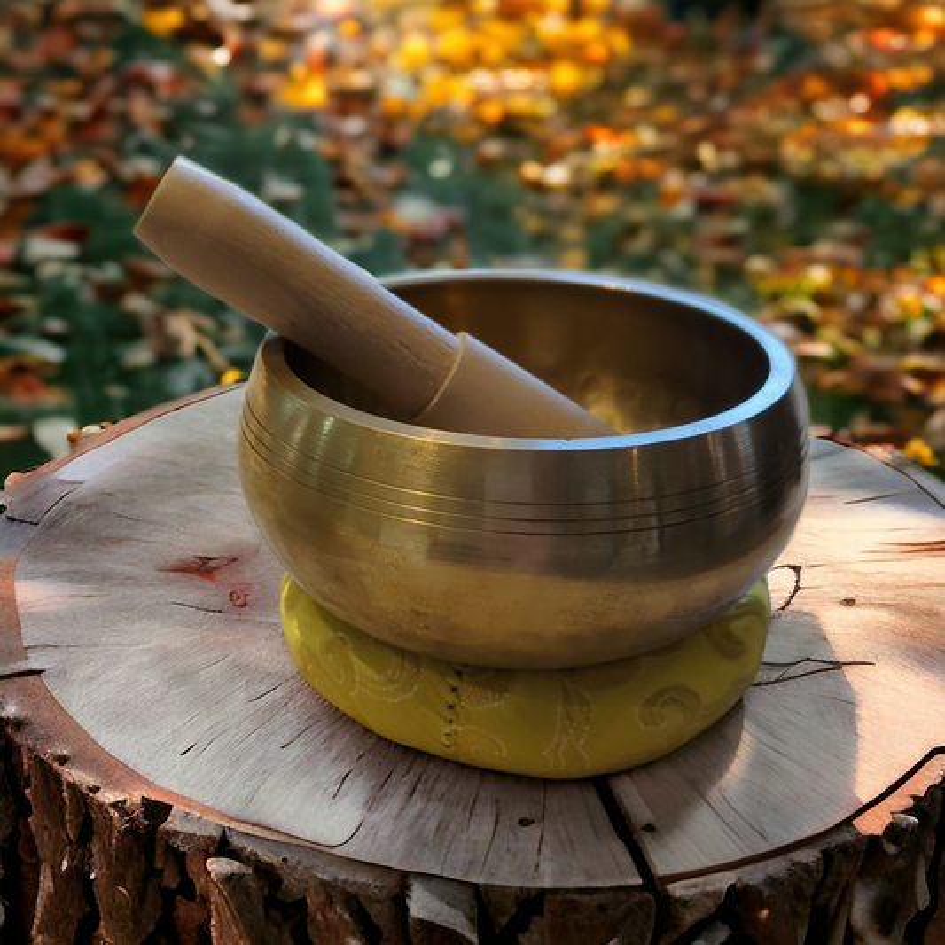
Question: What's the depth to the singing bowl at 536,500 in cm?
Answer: 33

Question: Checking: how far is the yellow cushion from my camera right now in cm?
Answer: 36

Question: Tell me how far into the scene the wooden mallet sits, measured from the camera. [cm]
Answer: 38

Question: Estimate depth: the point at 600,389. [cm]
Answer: 46

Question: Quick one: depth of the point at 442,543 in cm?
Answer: 34

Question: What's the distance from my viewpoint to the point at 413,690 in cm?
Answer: 37

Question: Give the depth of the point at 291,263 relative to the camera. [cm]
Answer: 37

